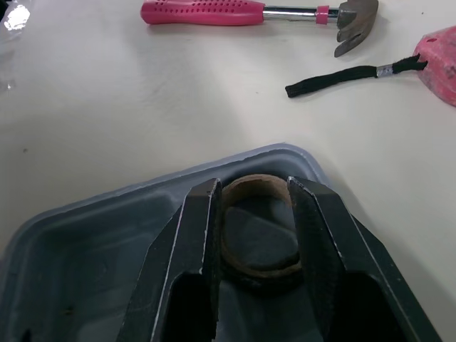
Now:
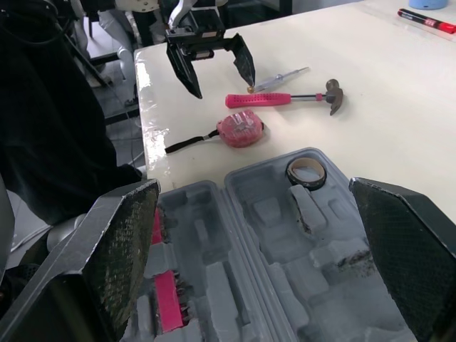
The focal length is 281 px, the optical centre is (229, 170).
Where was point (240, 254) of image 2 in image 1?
out of view
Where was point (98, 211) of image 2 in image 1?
on the gripper
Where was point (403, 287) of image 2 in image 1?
on the gripper
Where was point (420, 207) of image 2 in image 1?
on the gripper
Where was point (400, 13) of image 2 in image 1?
out of view
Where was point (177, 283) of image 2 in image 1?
out of view
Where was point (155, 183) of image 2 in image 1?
on the gripper
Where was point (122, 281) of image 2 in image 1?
on the gripper
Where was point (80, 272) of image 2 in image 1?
on the gripper
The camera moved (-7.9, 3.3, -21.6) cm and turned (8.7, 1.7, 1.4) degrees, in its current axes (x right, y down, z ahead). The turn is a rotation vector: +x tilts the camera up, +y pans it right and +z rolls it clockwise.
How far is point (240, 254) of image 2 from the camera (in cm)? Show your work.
In image 1: out of view, so can't triangulate
Estimated depth ≈ 25.0 cm
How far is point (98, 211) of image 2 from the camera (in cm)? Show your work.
In image 1: it moves with the camera, so can't triangulate
Estimated depth ≈ 6.8 cm
